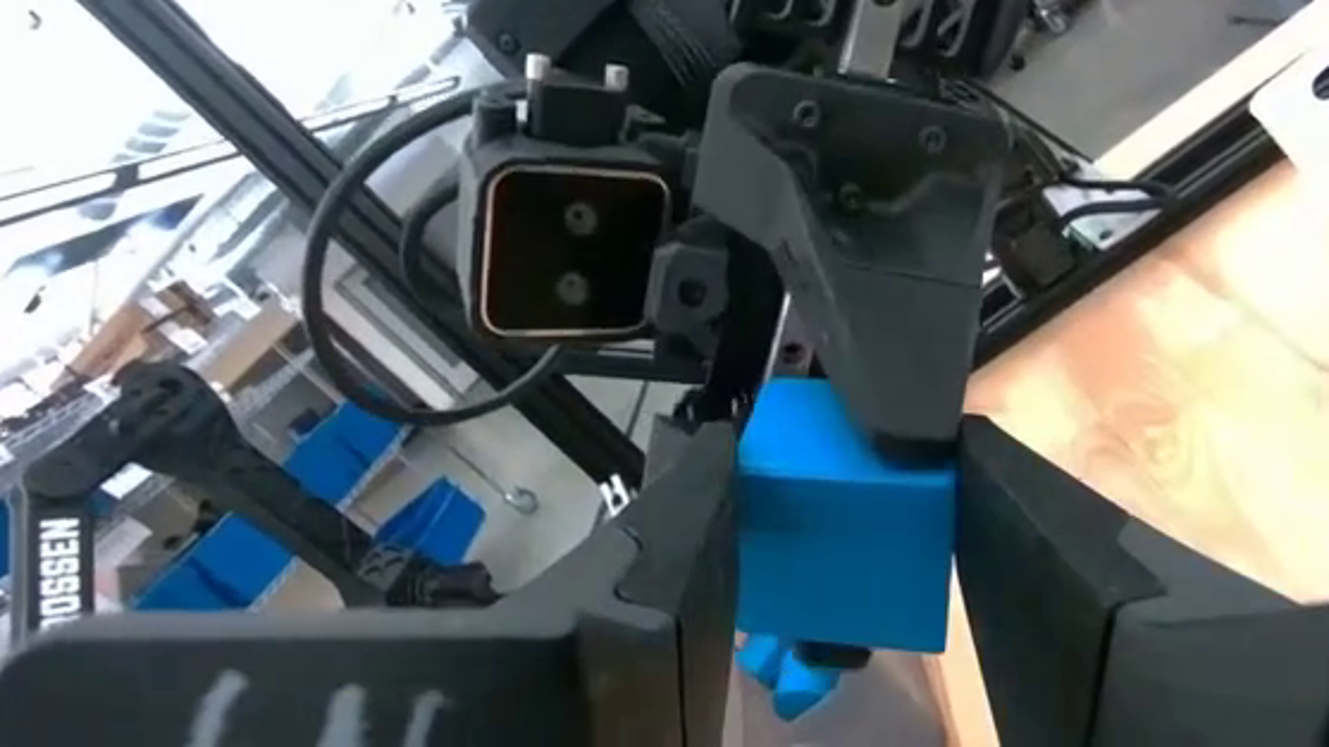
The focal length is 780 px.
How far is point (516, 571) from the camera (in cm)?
331.2
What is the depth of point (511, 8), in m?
0.21
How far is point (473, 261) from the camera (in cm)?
17.6
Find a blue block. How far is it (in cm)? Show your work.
Pixel: (845, 516)
Edge pixels: (834, 639), (852, 425)
Size in the image = √((852 - 834)² + (639 - 425)²) = 215 px
True size ≈ 3.0 cm
Distance = focal length × true size / size in the image = 780 × 3.0 / 215 = 10.9 cm
